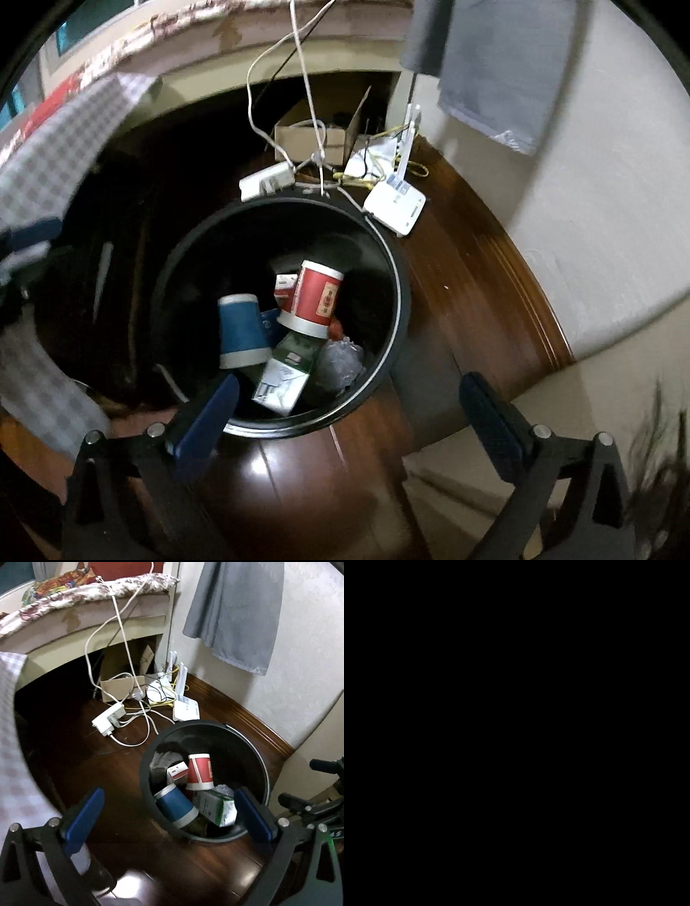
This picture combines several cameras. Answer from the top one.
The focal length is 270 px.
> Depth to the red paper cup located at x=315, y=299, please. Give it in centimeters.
30.7
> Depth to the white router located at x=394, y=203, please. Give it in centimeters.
54.5
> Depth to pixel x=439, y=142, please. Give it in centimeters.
59.0
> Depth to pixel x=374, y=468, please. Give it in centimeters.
35.4
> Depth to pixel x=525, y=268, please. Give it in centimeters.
45.2
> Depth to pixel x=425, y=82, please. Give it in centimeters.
50.7
